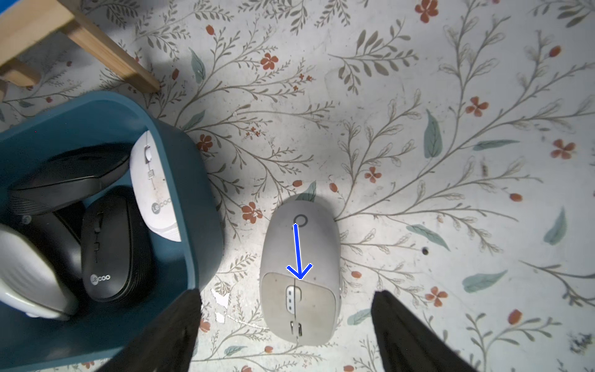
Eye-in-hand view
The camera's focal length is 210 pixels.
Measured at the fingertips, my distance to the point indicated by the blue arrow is 53 millimeters.
